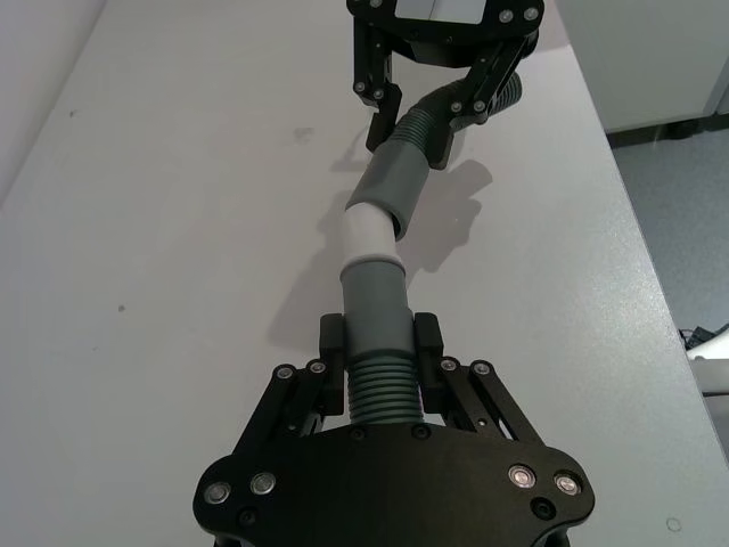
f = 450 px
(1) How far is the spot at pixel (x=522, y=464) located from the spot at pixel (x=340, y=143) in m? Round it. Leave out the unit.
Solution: 0.27
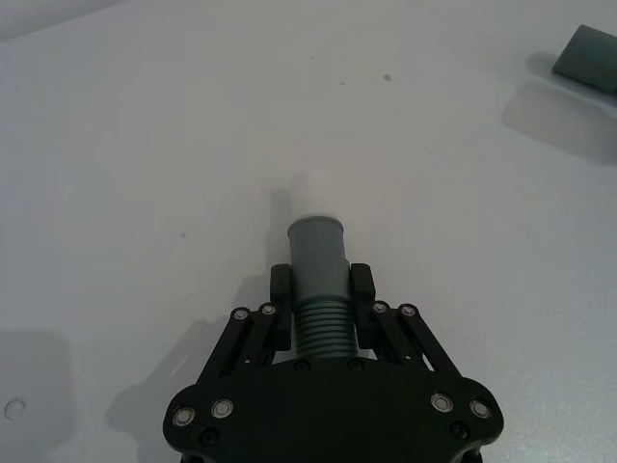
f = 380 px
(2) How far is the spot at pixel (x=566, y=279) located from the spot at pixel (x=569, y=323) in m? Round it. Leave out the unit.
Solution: 0.02
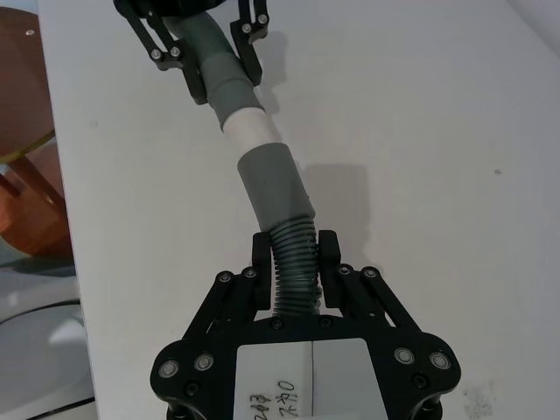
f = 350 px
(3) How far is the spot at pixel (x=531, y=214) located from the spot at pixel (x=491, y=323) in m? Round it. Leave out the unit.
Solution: 0.11
